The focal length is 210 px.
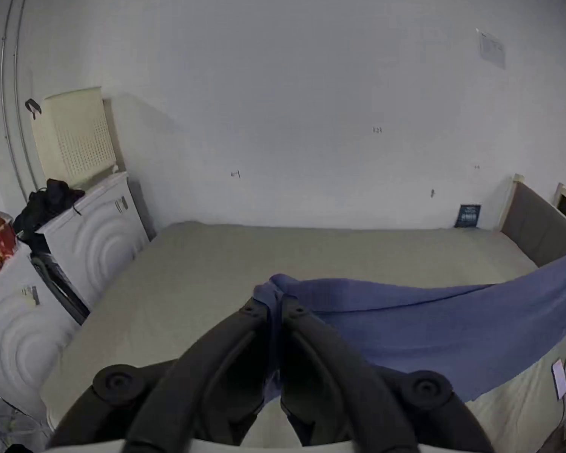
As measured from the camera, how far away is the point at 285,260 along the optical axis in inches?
33.38

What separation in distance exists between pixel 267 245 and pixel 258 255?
7.3 cm

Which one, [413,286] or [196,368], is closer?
[196,368]

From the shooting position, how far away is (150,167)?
1.00 m

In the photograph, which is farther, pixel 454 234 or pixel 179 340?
pixel 454 234

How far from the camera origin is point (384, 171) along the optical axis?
34.40 inches

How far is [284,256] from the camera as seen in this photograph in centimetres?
87.0

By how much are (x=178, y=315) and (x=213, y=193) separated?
626mm

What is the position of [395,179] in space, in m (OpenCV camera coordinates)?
(0.520, -0.207, 0.885)

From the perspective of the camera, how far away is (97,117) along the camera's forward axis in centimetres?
70.9

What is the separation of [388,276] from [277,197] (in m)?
0.60

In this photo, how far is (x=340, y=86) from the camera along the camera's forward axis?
0.71 metres

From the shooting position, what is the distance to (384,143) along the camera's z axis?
80.6cm

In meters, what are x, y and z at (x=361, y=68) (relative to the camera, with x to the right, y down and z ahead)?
(0.316, -0.612, 0.652)

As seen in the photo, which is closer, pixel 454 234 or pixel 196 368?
pixel 196 368

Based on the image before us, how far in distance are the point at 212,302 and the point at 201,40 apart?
3.453ft

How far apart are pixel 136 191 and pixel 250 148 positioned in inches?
31.14

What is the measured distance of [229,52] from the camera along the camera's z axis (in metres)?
0.66

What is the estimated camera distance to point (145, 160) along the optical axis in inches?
38.41

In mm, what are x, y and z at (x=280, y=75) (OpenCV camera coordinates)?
(-6, -596, 708)

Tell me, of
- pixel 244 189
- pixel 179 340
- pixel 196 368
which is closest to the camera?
pixel 196 368

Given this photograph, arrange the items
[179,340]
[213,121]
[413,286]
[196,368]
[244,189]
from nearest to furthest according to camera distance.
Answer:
1. [196,368]
2. [179,340]
3. [413,286]
4. [213,121]
5. [244,189]

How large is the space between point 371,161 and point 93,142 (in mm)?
1340
